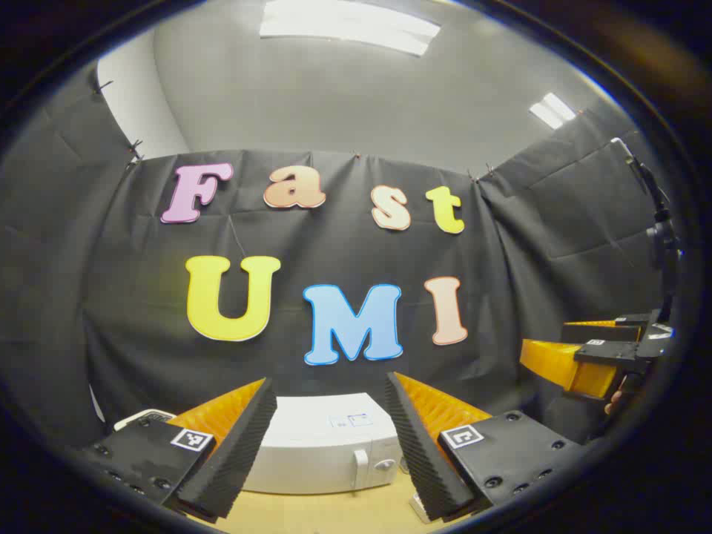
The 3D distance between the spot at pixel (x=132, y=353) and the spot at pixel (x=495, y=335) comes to 146 centimetres.
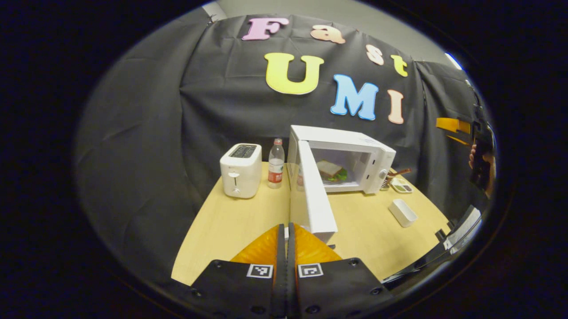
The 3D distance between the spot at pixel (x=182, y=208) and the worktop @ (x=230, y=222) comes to 59 centimetres.
